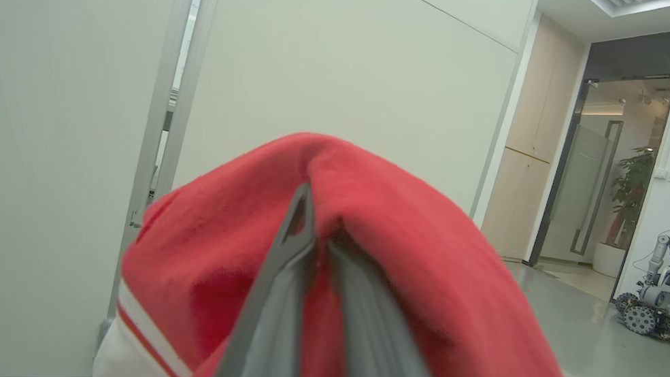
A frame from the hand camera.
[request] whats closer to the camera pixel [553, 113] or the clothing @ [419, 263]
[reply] the clothing @ [419, 263]
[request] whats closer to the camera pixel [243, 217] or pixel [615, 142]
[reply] pixel [243, 217]
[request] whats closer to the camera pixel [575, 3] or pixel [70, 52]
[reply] pixel [70, 52]
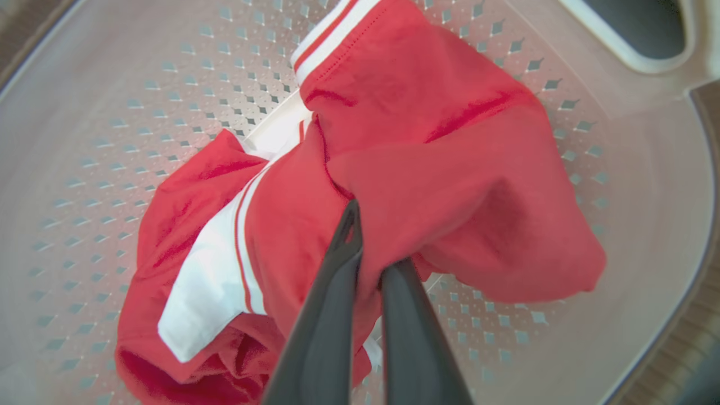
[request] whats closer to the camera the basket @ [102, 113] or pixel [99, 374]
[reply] the basket @ [102, 113]
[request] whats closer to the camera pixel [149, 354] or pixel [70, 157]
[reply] pixel [70, 157]
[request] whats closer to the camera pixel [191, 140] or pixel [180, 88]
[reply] pixel [180, 88]
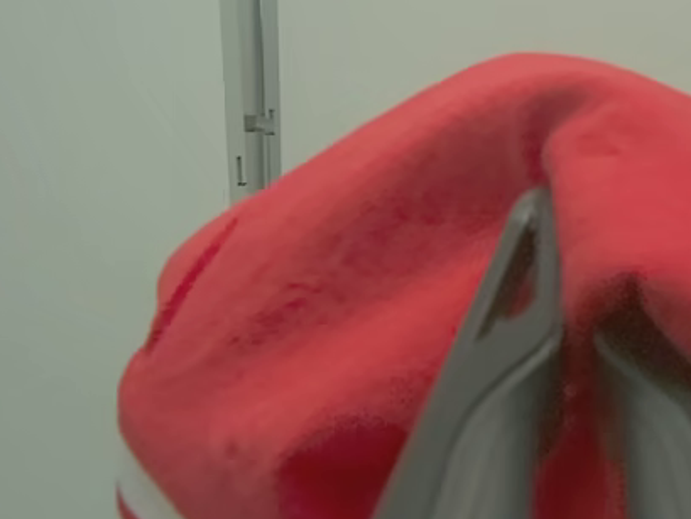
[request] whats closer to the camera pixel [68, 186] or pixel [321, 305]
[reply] pixel [321, 305]
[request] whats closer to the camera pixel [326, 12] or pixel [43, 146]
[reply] pixel [43, 146]
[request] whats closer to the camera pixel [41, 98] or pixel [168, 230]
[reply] pixel [41, 98]
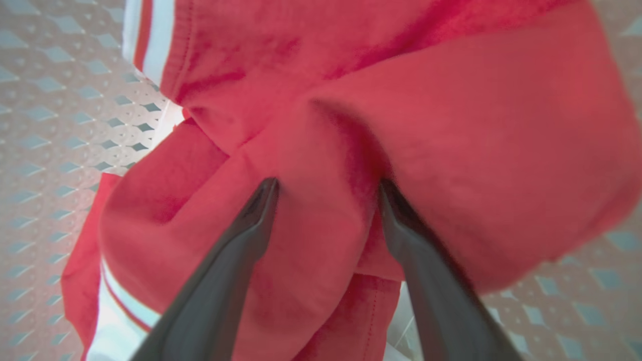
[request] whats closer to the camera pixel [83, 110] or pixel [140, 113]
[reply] pixel [83, 110]
